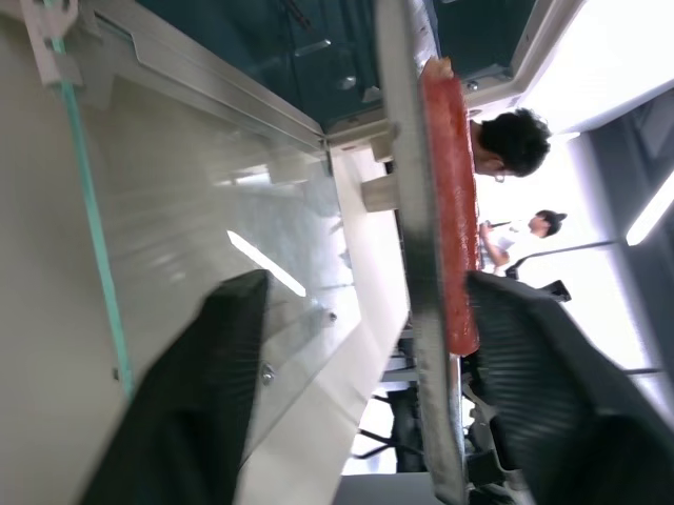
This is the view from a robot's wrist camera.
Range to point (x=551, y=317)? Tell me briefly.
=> Point (x=551, y=317) lies at roughly 3 in from the camera.
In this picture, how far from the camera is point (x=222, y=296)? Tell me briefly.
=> The camera is separated from point (x=222, y=296) by 3 in.
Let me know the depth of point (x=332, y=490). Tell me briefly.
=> Along the camera's viewing axis, point (x=332, y=490) is 12 in out.
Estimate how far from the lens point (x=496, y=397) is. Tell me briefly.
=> Point (x=496, y=397) has a depth from the camera of 3 in.
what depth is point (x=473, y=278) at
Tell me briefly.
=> The z-distance from the camera to point (x=473, y=278) is 4 in.
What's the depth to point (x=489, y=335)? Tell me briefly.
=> Point (x=489, y=335) lies at roughly 3 in from the camera.
